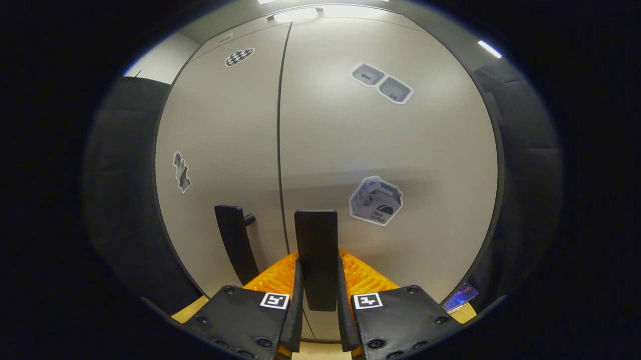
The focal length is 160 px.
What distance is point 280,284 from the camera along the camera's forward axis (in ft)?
0.286

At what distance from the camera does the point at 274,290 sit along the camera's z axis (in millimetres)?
81

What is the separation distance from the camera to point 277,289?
8.1cm
